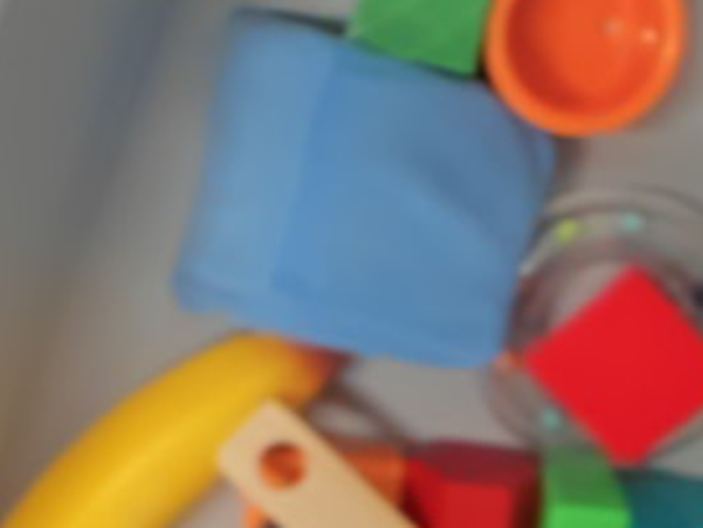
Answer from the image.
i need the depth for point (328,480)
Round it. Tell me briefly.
The distance from the camera to point (328,480) is 36 centimeters.
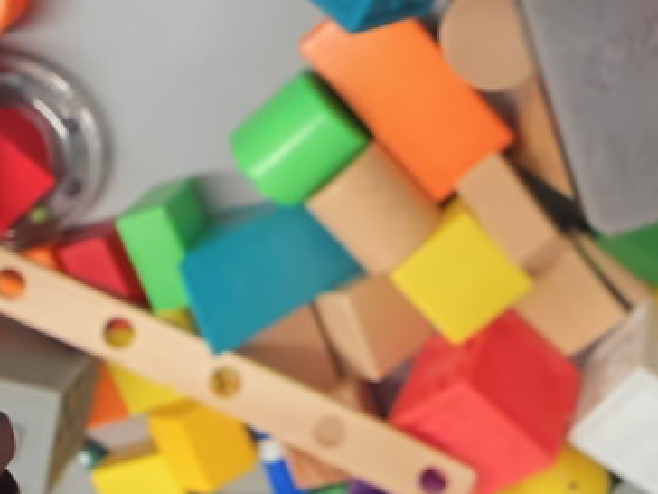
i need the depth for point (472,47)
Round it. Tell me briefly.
The distance from the camera to point (472,47) is 35 centimeters.
